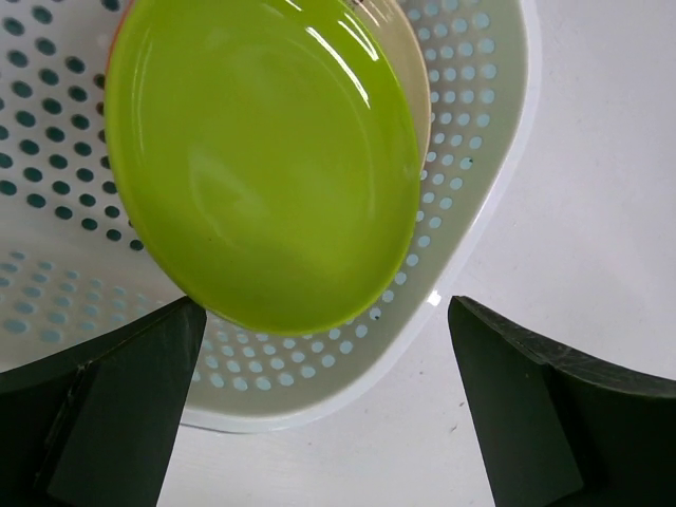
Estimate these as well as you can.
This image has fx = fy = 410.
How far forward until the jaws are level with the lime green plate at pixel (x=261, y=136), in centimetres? 7.9 centimetres from the fingertips.
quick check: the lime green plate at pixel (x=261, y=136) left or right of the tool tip It's left for the lime green plate at pixel (x=261, y=136).
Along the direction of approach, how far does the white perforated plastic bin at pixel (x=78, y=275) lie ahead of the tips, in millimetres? 38 millimetres.
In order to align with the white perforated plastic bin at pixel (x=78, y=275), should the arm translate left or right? My answer: left.
